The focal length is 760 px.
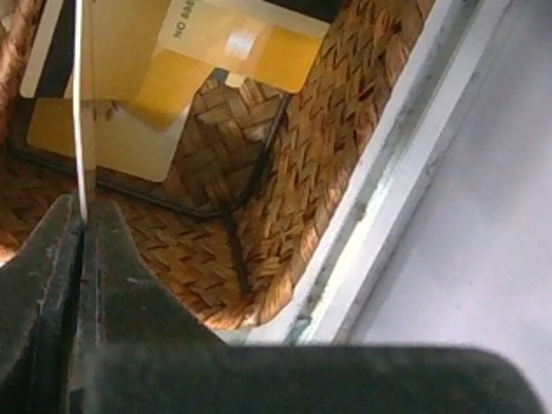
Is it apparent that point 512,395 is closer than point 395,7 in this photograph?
Yes

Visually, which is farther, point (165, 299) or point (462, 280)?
point (462, 280)

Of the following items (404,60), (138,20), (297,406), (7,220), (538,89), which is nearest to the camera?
(297,406)

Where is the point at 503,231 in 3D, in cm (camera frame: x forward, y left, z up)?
(28.6, -7.6, -0.7)

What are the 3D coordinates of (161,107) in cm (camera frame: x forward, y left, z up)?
(26.9, 4.1, 3.6)

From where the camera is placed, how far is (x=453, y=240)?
1.028 feet

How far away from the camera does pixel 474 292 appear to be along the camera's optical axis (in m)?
0.292

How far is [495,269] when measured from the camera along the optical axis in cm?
28.4

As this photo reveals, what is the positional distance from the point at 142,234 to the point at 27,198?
0.135 ft

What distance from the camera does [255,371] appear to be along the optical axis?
0.034 meters

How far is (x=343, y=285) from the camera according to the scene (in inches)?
13.00

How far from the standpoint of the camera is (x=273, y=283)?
0.224 m

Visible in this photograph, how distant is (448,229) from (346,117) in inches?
4.59

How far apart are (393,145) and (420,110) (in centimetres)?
1.7

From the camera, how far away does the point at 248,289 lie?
9.27 inches

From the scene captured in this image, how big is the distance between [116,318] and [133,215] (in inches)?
7.39

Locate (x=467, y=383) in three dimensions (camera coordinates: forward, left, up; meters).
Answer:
(0.036, -0.008, -0.007)

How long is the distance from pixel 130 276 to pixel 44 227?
28 millimetres

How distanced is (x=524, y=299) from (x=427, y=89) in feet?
0.295

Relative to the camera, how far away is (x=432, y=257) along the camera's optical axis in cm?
32.1

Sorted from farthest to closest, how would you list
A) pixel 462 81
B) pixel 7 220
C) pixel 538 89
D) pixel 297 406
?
pixel 462 81
pixel 538 89
pixel 7 220
pixel 297 406

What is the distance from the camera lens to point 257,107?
0.278m

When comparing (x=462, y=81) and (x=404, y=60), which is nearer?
(x=404, y=60)
